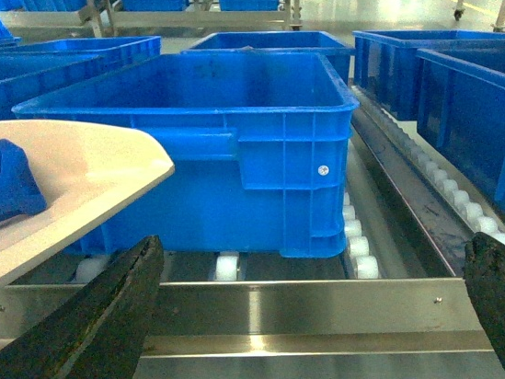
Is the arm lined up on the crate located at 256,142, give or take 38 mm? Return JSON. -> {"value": false}
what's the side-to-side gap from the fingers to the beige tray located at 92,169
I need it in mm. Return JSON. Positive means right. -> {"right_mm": -163}
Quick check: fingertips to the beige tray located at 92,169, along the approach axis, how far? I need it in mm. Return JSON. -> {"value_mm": 180}
